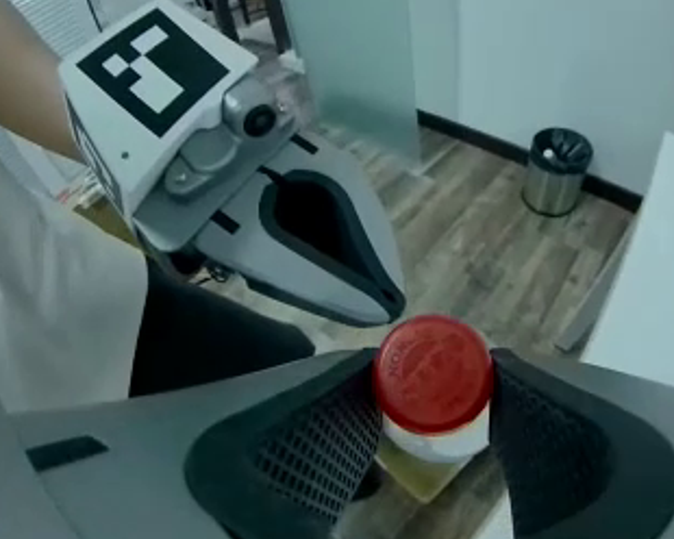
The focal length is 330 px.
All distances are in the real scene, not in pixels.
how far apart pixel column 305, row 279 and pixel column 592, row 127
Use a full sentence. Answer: Pixel column 305, row 279 and pixel column 592, row 127 sit about 132.2 centimetres from each other.
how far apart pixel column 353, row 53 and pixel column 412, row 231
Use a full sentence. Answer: Pixel column 353, row 53 and pixel column 412, row 231 sit about 83.9 centimetres from each other.
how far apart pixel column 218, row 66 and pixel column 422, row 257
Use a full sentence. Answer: Pixel column 218, row 66 and pixel column 422, row 257 sit about 114.4 centimetres from each other.
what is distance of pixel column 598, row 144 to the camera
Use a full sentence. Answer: Measured from the camera, pixel column 598, row 144 is 93.6 centimetres away.
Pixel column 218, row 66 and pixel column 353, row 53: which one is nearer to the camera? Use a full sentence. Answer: Of the two, pixel column 218, row 66 and pixel column 353, row 53, the one nearest the camera is pixel column 218, row 66.
